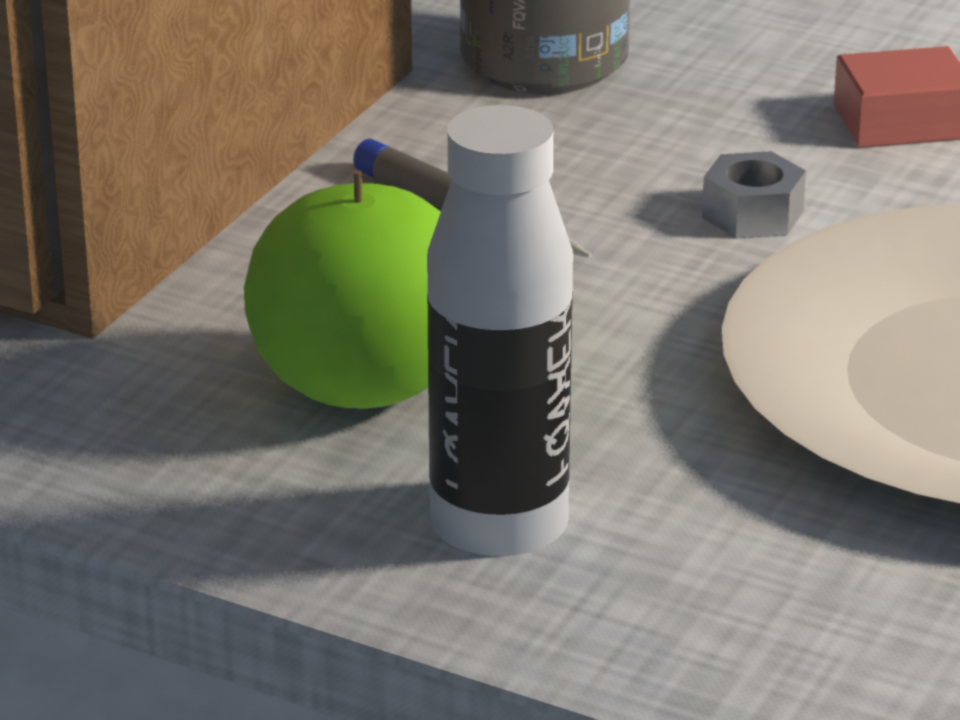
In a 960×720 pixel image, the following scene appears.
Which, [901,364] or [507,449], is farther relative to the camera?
[901,364]

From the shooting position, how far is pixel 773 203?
3.552 feet

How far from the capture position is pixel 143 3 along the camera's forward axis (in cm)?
100.8

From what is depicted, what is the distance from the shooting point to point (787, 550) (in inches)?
36.43

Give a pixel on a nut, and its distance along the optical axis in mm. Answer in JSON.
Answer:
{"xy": [753, 194], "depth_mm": 1081}

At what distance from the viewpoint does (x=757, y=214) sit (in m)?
1.084

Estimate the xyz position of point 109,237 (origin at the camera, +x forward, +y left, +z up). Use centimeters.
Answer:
(102.4, 12.3, 4.1)

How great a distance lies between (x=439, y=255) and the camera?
34.74 inches

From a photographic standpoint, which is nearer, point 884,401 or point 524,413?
point 524,413

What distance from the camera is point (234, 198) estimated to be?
1.096 metres

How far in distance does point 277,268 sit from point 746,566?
6.84 inches

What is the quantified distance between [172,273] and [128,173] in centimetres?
5.4

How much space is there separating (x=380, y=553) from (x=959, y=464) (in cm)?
18.3

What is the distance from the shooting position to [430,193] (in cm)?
110.2

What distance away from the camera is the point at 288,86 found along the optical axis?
3.651 ft

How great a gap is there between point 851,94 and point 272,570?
347 mm

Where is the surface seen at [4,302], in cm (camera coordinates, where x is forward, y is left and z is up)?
(102.5, 15.8, 1.9)

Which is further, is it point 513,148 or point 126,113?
point 126,113
